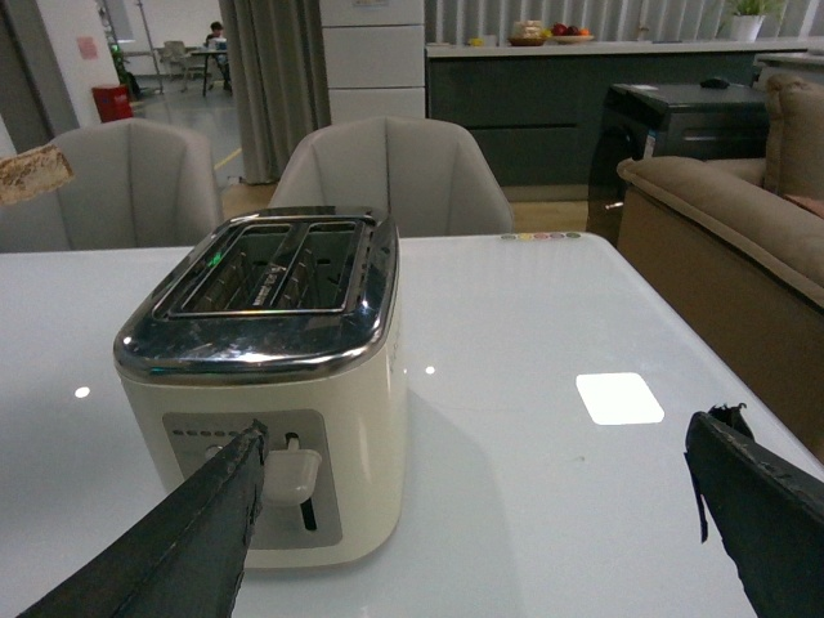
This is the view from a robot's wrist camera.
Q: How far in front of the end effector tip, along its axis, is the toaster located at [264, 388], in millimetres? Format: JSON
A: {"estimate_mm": 120}
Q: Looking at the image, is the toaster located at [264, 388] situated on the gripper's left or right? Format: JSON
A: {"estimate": "left"}
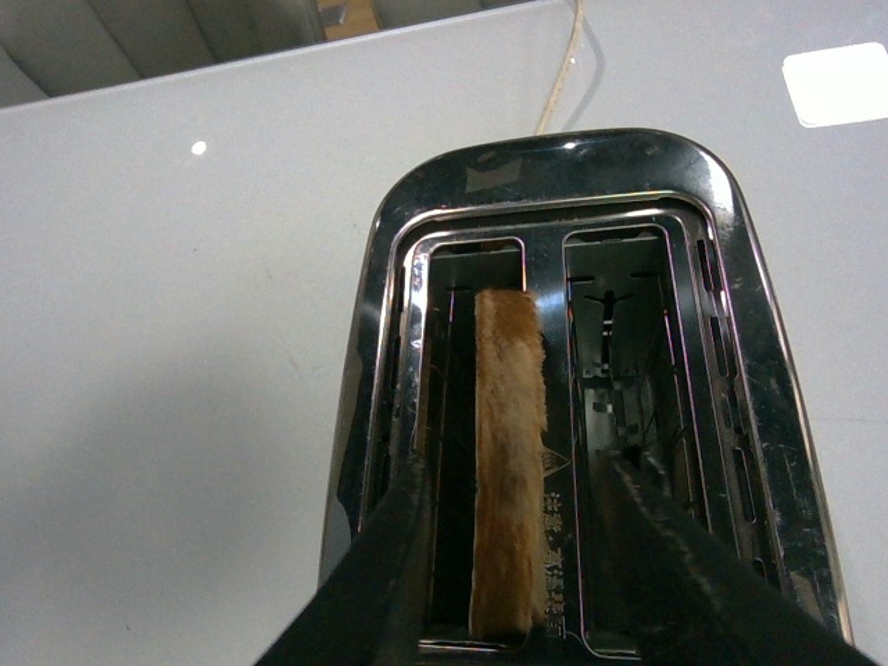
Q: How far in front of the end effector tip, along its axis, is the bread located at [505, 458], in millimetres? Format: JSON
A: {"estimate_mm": 42}
